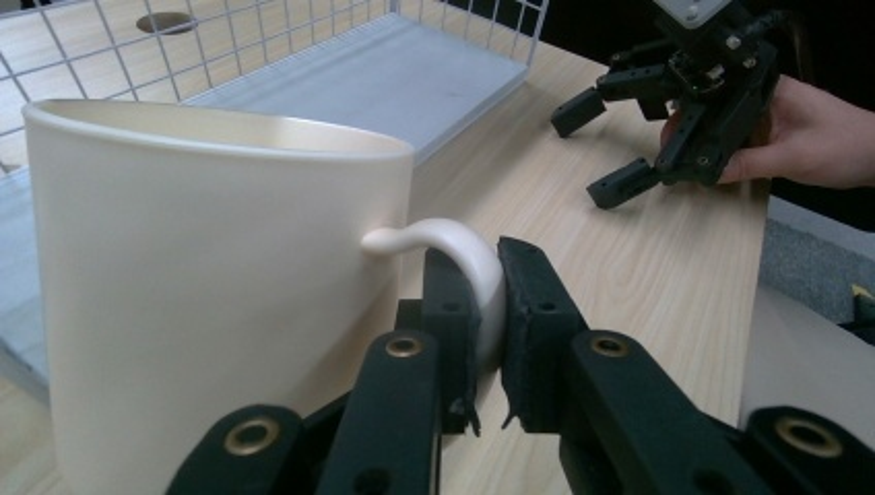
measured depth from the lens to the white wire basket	369 millimeters
